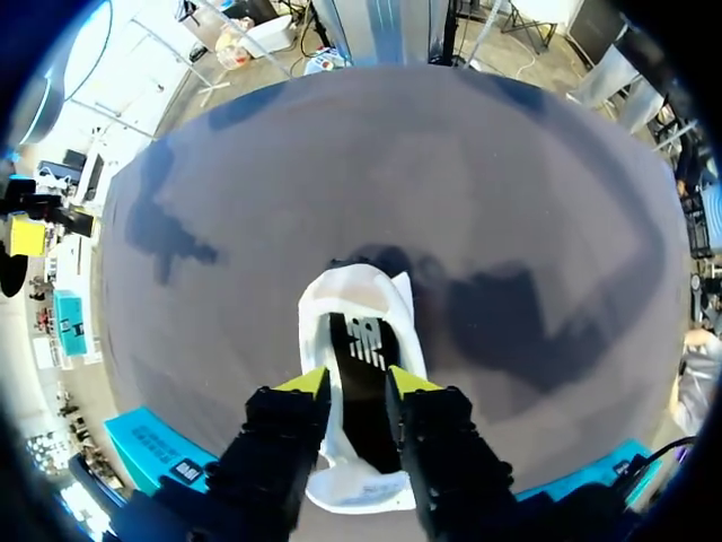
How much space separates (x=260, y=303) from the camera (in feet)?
0.863

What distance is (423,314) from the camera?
230mm

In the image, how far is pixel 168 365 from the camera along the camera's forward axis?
0.299 metres

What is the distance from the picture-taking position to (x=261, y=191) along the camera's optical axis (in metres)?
0.268

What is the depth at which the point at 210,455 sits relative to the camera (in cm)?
27.8

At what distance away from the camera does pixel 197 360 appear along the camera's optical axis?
28.3 cm

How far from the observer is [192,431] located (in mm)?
290

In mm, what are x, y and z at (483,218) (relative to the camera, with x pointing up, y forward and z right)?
(61, 221, 130)

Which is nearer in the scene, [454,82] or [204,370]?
[454,82]

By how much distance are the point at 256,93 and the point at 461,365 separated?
488 millimetres

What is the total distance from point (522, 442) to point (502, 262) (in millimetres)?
240

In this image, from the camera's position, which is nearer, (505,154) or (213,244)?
(505,154)

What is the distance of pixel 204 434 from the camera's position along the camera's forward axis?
284 millimetres

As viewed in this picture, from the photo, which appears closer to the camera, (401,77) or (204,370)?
(401,77)

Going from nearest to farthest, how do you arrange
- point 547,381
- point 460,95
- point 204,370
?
1. point 547,381
2. point 460,95
3. point 204,370

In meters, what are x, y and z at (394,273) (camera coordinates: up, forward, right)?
(0.003, 0.236, 0.035)

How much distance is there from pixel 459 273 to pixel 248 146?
12.59 inches

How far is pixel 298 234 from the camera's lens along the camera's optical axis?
0.841 feet

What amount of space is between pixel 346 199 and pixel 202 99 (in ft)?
7.388

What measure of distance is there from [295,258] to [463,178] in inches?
8.04

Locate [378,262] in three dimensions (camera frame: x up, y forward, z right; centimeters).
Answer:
(1.4, 24.0, 1.9)

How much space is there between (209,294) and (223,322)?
0.046 meters

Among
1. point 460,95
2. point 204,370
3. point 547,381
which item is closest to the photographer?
point 547,381
